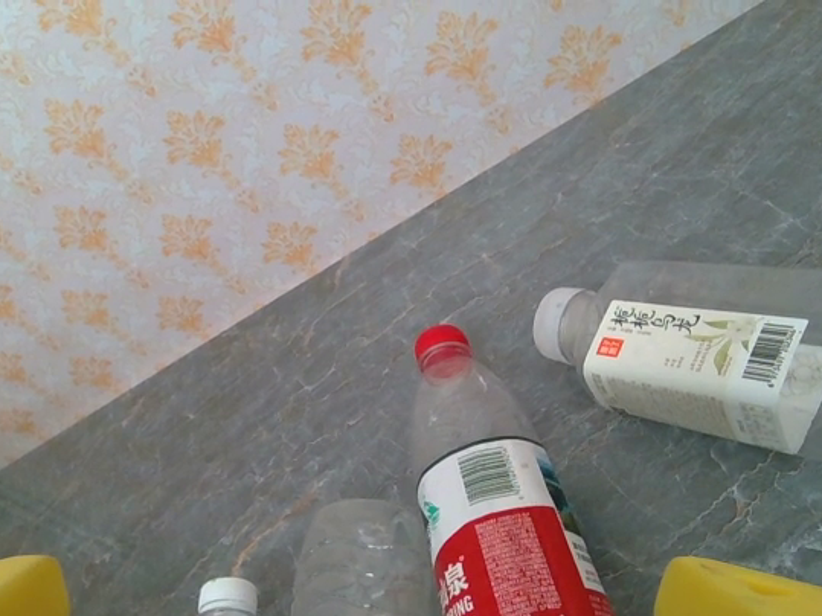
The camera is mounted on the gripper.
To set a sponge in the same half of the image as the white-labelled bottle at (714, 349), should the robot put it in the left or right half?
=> Right
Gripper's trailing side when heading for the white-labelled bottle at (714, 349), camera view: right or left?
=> Left
